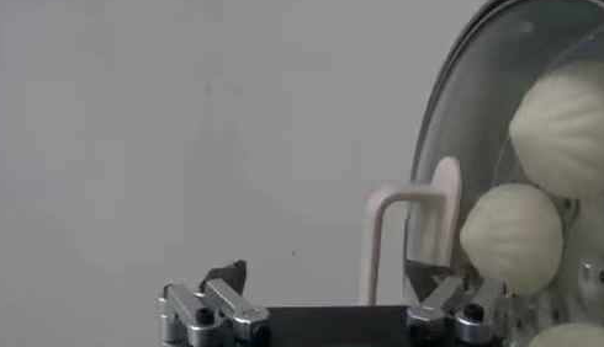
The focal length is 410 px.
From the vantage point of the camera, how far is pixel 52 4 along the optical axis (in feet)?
1.832

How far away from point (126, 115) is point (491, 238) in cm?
48.8

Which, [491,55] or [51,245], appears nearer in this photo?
[491,55]

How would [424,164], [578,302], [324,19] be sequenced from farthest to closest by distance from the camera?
[324,19] > [424,164] > [578,302]

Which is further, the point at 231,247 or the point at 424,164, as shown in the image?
the point at 231,247

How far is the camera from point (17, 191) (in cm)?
56.5

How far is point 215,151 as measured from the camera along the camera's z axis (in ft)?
1.858

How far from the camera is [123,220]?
56.5cm

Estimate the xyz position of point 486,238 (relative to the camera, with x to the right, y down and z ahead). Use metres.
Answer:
(0.127, 0.044, 0.276)

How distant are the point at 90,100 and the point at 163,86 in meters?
0.103

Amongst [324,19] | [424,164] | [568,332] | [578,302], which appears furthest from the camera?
[324,19]

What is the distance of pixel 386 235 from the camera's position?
568 mm

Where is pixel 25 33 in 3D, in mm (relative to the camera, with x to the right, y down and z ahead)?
(-384, -194, 560)

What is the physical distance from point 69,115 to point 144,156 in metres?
0.120

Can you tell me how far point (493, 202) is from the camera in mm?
284

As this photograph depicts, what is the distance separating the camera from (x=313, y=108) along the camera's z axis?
56.3 centimetres

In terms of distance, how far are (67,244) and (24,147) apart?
5.84 inches

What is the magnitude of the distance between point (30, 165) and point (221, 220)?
0.913 ft

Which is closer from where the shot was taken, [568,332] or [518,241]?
[568,332]

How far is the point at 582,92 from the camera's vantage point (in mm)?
209

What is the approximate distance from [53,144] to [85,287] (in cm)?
20.4

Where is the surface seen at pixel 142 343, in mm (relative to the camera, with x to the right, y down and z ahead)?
(-222, 237, 562)

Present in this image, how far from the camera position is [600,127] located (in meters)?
0.203
